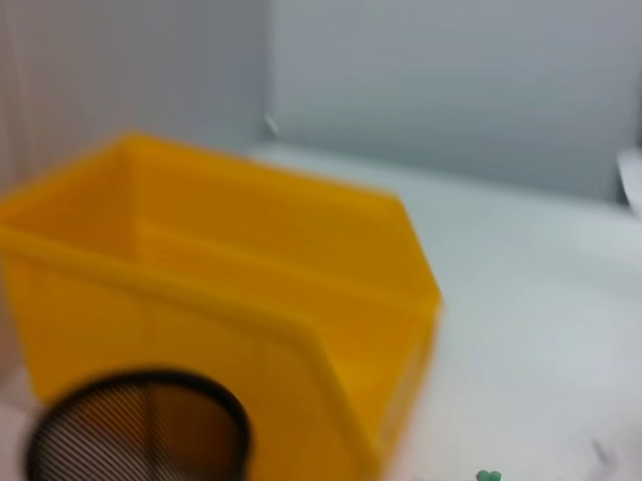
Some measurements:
the depth at the spot at [337, 455]? Say it as you would aloud. Thirty-six centimetres
How far away from the viewer does the bin at [219, 293] sit? Say it as you would aloud. Thirty-three centimetres
The spot at [392, 383] — depth? Say it as you would aloud. Thirty-nine centimetres
Could you estimate how far the spot at [637, 306] is from the camera? Say it as you would aloud. Fifty-eight centimetres
What's the range from the camera to the spot at [383, 123]? Say it as you would aloud. Eighty centimetres
Along the viewing direction, how far away is the spot at [420, 327]? Say it as you would aloud. Forty-three centimetres
Please tell me the depth of the spot at [415, 405] as seen from the camera. Say it as you would aloud. Forty-six centimetres
